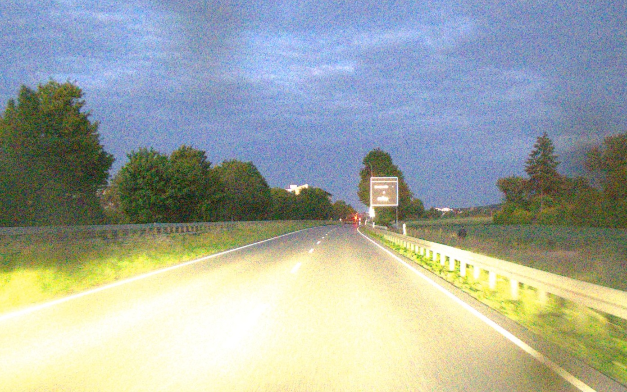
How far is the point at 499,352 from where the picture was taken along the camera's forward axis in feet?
27.1

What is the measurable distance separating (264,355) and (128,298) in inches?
239

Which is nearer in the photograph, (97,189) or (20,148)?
(20,148)

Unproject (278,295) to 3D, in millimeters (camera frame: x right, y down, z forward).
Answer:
(-683, 1860, 14342)

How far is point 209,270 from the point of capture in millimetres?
20699

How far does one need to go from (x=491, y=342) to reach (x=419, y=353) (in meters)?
1.31

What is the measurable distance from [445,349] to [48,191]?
157ft

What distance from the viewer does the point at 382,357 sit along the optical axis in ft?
26.2

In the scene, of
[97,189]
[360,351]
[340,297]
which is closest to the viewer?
[360,351]

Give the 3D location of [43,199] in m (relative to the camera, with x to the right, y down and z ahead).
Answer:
(-18.66, 0.28, 51.63)

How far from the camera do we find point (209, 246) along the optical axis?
31.3m

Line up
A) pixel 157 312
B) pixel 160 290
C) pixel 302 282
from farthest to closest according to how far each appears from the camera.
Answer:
pixel 302 282 → pixel 160 290 → pixel 157 312

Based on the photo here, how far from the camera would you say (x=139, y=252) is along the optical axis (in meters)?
23.0

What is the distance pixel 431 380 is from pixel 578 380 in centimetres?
144

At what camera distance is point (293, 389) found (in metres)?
6.55

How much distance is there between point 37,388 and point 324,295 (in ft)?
27.2

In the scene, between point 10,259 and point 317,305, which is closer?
point 317,305

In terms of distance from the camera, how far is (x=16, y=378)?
274 inches

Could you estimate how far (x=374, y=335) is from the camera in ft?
31.2

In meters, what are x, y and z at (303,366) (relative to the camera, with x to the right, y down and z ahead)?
(-0.11, 1.69, 7.52)

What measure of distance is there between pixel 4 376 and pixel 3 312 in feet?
15.7

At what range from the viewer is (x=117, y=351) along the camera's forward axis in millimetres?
8292

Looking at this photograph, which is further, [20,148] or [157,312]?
[20,148]
